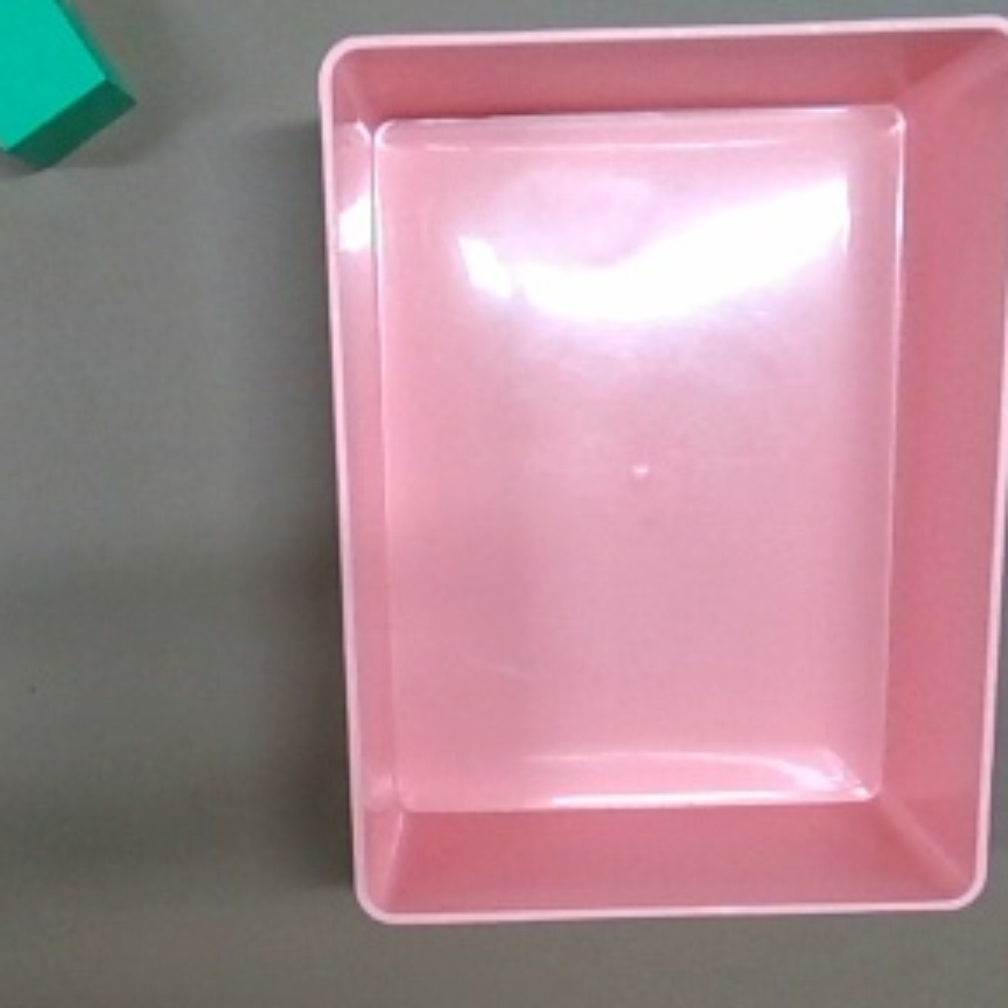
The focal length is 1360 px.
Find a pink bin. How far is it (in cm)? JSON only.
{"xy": [677, 281], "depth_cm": 56.5}
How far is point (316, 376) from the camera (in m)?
0.575
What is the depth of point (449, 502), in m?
0.587
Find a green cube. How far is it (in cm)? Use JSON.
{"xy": [26, 61], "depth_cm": 50.5}
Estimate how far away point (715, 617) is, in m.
0.595
